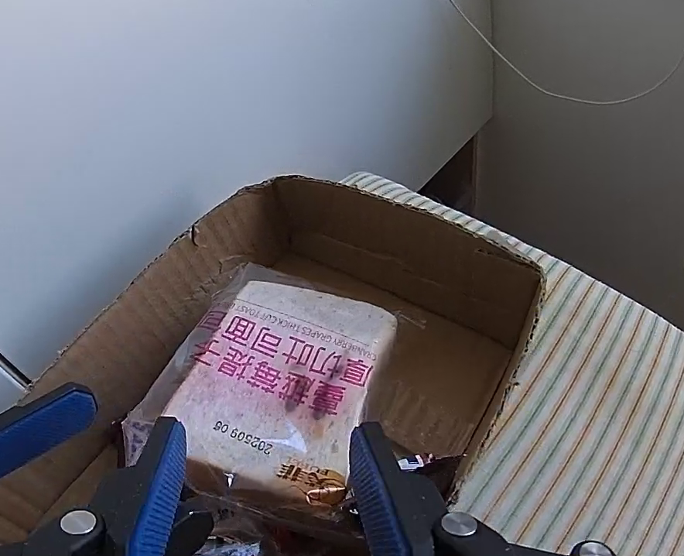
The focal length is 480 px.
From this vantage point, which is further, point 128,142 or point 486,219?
point 486,219

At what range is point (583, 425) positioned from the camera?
0.204 m

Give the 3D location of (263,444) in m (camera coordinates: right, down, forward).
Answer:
(-0.027, 0.058, 0.158)

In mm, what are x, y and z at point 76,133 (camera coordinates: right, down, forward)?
(-132, -77, 208)

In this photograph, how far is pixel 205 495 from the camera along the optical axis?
0.157 metres

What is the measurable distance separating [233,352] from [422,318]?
0.110 m

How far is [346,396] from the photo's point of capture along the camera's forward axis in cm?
17.5

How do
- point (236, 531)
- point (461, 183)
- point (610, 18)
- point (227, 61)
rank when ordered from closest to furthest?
1. point (236, 531)
2. point (227, 61)
3. point (610, 18)
4. point (461, 183)

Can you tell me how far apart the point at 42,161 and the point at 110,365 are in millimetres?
110

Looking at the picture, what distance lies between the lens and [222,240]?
9.94 inches

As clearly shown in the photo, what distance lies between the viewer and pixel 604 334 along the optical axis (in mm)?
233

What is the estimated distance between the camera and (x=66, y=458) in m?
0.195

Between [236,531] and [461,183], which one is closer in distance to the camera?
[236,531]

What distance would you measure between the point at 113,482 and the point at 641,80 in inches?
22.53

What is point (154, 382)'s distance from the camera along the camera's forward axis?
23.2 cm

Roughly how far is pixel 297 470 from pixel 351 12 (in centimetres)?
32.4

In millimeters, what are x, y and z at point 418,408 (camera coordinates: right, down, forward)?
(37, 60, 216)

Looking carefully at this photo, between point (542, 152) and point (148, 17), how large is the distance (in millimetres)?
523

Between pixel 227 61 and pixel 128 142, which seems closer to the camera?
pixel 128 142

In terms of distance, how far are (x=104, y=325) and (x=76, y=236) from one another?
63mm

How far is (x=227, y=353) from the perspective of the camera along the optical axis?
0.599 feet

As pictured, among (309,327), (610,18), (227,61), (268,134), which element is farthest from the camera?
(610,18)

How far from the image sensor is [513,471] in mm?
194
